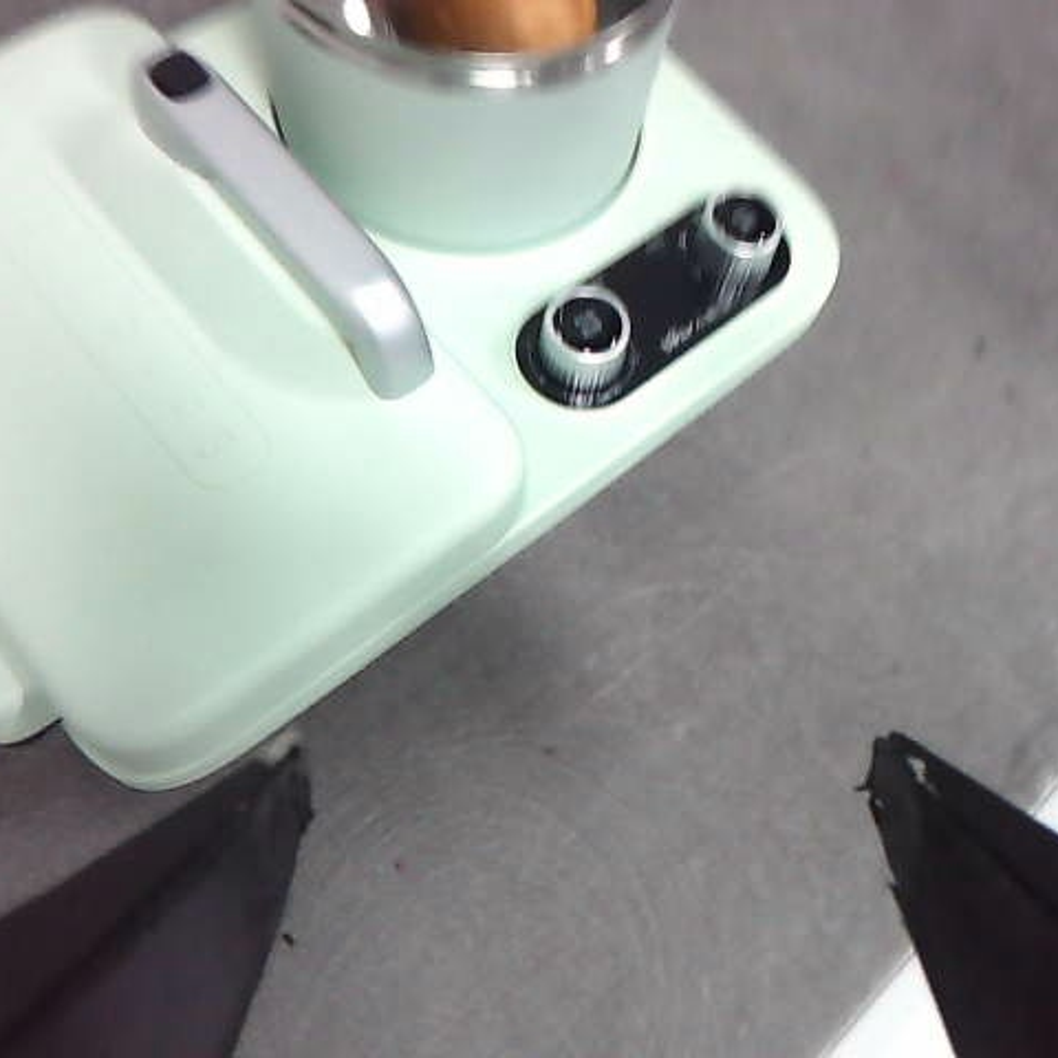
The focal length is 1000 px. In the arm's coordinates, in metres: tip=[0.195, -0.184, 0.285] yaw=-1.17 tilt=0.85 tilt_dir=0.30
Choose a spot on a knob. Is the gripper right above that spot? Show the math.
Knob: pixel (587, 325)
Where the gripper would land: (519, 960)
Offset right in the image ≈ 0.016 m
Offset up in the image ≈ 0.209 m
Image right, in the arm's axes = (cos(yaw), sin(yaw)) = (cos(-1.17), sin(-1.17)) = (0.390, -0.921)
Image up, in the arm's axes = (-sin(yaw), cos(yaw)) = (0.921, 0.390)
Move = offset right × image right + offset up × image up = 0.016 × (0.390, -0.921) + 0.209 × (0.921, 0.390) = (0.199, 0.067) m
Target = tip + move = (0.195, -0.184) + (0.199, 0.067) = (0.394, -0.117) m
Length of the move = √(0.199² + 0.067²) = 0.210 m
Lined up (within 0.02 m)? 0.210 ≥ 0.02, so no
